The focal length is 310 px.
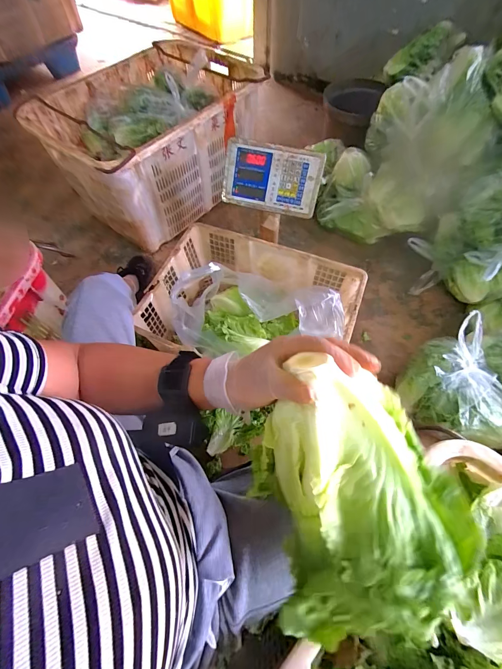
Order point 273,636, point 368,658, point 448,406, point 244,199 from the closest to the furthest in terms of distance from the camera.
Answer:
point 368,658 < point 273,636 < point 448,406 < point 244,199

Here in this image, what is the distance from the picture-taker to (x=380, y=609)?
22.1 cm

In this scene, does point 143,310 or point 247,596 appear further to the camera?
point 143,310

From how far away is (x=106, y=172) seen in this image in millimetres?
775

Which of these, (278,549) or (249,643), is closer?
(278,549)

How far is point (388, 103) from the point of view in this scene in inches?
39.80

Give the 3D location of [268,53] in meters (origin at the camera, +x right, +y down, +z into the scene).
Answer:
(0.095, -1.522, 1.650)

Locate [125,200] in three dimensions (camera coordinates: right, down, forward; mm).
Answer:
(-356, -378, 863)

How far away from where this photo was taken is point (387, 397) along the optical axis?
10.98 inches

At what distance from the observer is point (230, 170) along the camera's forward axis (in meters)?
0.770

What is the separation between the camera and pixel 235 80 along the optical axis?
1.017m

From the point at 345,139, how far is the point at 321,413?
1324 mm

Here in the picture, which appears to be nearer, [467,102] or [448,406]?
[448,406]

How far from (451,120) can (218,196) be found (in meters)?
0.792

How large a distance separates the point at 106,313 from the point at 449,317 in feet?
3.208

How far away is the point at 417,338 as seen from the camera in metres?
0.934

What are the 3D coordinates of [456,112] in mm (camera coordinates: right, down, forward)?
(622, -674, 925)

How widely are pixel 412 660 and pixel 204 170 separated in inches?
47.25

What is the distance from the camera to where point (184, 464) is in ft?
1.429

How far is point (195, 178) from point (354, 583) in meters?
1.102

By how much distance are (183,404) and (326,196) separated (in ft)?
3.429

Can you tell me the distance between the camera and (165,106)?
0.942m

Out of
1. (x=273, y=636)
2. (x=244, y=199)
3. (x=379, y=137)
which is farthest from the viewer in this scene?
(x=379, y=137)
